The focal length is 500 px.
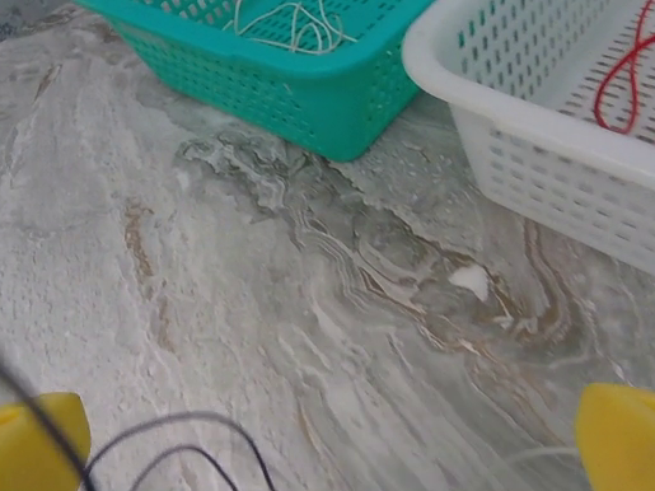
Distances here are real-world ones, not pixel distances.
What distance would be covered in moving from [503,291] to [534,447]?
0.246ft

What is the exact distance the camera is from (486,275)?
262mm

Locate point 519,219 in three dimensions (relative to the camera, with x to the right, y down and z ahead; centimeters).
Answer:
(10.8, -1.5, 27.9)

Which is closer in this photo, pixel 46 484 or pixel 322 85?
pixel 46 484

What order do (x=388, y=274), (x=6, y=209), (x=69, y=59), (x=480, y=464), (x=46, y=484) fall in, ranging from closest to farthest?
(x=46, y=484), (x=480, y=464), (x=388, y=274), (x=6, y=209), (x=69, y=59)

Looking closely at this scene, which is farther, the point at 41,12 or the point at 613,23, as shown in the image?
the point at 41,12

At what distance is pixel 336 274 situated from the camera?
27.7cm

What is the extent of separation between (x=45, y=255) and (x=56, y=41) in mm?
273

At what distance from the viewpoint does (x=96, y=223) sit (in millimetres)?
326

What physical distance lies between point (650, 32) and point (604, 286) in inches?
8.44

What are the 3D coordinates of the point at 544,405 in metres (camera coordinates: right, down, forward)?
(0.096, 0.071, 0.222)

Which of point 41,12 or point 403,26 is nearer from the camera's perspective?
point 403,26

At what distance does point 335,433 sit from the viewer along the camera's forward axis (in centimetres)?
22.9

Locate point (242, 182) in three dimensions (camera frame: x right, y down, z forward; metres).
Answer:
(-0.056, -0.042, 0.328)

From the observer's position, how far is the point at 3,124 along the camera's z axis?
408 millimetres

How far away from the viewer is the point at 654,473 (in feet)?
0.247

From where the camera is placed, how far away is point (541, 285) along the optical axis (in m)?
0.254

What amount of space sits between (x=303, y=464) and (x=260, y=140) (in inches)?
8.47

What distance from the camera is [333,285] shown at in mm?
273

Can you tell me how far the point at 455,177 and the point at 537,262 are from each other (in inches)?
2.85

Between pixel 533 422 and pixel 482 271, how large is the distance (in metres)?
0.078

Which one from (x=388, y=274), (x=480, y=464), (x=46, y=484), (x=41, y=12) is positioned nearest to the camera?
(x=46, y=484)

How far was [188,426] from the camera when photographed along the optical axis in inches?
9.46
